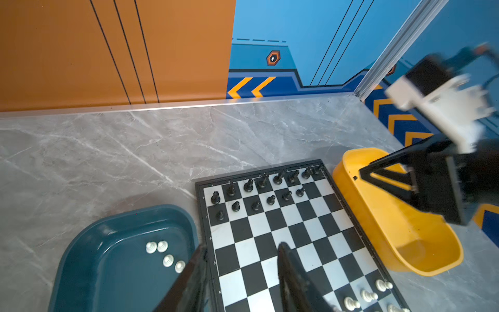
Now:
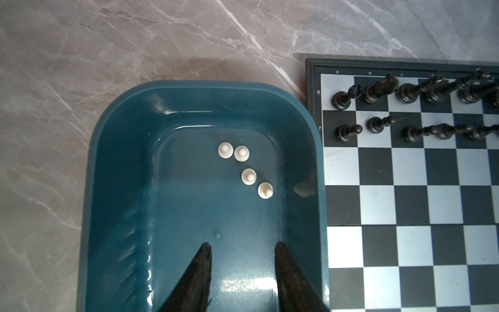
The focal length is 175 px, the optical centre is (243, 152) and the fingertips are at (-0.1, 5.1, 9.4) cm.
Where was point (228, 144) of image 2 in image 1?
[152, 243]
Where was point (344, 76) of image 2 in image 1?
[216, 186]
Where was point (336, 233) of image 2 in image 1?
[226, 279]
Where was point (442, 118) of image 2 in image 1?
[269, 194]
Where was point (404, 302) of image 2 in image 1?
out of view
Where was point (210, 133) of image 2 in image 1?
[140, 238]
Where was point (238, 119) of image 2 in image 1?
[158, 225]
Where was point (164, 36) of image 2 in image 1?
[111, 188]
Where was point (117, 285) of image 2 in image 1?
out of view
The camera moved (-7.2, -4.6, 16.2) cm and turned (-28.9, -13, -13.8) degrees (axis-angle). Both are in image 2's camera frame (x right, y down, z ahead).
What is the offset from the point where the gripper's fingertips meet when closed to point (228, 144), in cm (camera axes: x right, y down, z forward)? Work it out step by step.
Match in image 1: (152, 243)
Lens distortion: small
With the camera's turn undone = (152, 243) rotated by (28.9, 13, 13.8) degrees = (198, 130)
Shift in x = 198 − 228 = -30 px
Pixels from centre = 198 − 243 = -45 px
Depth = (focal length × move right − pixels from centre × move ahead) ÷ shift = (175 × (-7.2) − (-45) × 16.2) ÷ (-30) = (-1260 − (-729)) ÷ (-30) = -531 ÷ (-30) = 17.7 cm
Right of the camera = (x − centre x) × depth ÷ focal length = (228 − 243) × 17.7 ÷ 175 = -1.5 cm
Down from the camera = (y − centre y) × depth ÷ focal length = (144 − 152) × 17.7 ÷ 175 = -0.8 cm
Offset = (right, down, depth) − fingertips = (-1.5, -0.8, 17.7) − (-0.1, 5.1, 9.4) = (-1.4, -5.9, 8.3) cm
Would the fingertips close on that exact spot? no
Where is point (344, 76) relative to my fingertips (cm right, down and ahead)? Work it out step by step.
Match in image 1: (216, 186)
Lens distortion: small
With the camera's turn undone = (216, 186) rotated by (28.9, 13, 13.8) degrees = (260, 93)
Shift in x = 260 − 344 = -84 px
Pixels from centre = 260 − 243 = 17 px
Depth = (focal length × move right − pixels from centre × move ahead) ÷ shift = (175 × (-7.2) − 17 × 16.2) ÷ (-84) = (-1260 − 275.4) ÷ (-84) = -1535.4 ÷ (-84) = 18.3 cm
Right of the camera ≈ 10.6 cm
Down from the camera ≈ -7.5 cm
Offset = (right, down, depth) − fingertips = (10.6, -7.5, 18.3) − (-0.1, 5.1, 9.4) = (10.7, -12.6, 8.9) cm
Would the fingertips close on that exact spot? no
